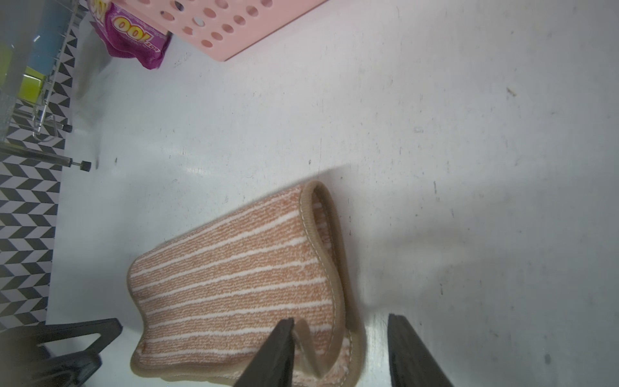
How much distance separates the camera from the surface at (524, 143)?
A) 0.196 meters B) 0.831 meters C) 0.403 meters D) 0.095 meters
D
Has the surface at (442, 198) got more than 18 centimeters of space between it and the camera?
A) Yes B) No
B
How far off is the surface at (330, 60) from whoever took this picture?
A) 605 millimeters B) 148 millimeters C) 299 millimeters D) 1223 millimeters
B
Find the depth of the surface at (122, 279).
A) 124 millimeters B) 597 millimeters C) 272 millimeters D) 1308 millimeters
C
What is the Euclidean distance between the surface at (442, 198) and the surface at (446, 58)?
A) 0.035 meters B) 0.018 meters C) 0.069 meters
C
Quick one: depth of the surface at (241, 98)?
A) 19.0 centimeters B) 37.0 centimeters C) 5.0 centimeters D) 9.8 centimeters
A
